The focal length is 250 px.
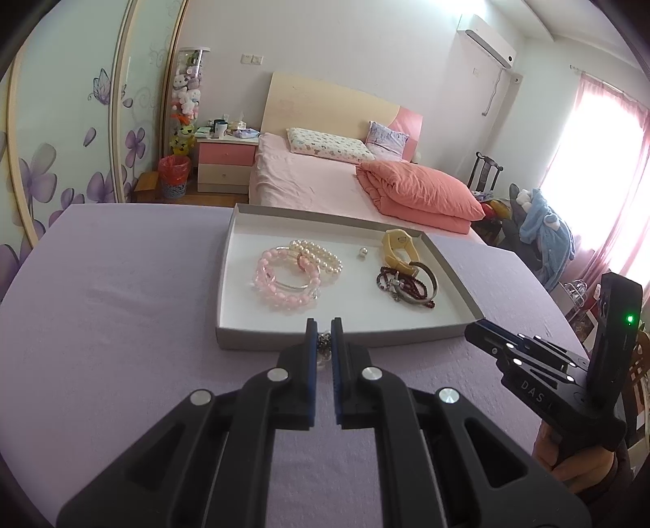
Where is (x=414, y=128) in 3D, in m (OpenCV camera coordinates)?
(0.881, -1.334, 2.055)

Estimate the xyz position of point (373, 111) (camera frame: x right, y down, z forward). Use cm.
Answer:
(44.4, -136.5, 189.3)

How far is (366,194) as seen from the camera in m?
1.38

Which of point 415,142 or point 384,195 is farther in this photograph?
point 415,142

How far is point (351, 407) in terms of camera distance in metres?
0.06

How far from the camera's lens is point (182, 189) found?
5.220 ft

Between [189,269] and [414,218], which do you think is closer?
[189,269]

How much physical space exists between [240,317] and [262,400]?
184mm

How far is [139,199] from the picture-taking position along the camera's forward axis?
1255 millimetres

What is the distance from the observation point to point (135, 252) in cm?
25.0

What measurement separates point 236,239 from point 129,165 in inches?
59.57

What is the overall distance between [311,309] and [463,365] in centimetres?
20.0

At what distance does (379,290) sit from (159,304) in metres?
0.26

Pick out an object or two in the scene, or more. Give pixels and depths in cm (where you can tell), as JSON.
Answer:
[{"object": "metal bangle", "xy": [408, 284]}, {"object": "white pearl bracelet", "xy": [318, 254]}, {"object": "purple table", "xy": [101, 305]}, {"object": "small pearl stud", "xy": [362, 252], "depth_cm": 36.1}, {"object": "cream cuff", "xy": [400, 243], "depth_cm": 39.2}, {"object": "grey tray", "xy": [228, 259]}]

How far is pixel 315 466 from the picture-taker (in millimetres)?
145

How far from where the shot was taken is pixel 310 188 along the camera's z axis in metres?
1.24

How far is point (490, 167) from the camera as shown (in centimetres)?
212.1

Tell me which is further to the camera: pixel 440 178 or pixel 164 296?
pixel 440 178
